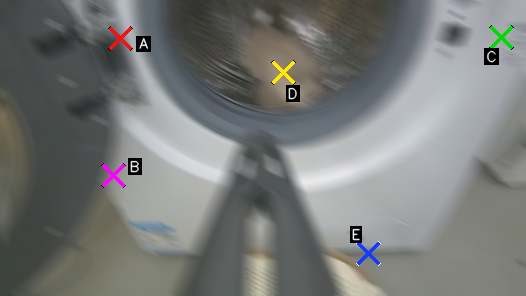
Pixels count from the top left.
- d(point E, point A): 24.5 inches
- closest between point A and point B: point A
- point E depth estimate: 23.8 inches
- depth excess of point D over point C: 6.4 inches
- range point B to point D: 13.0 inches
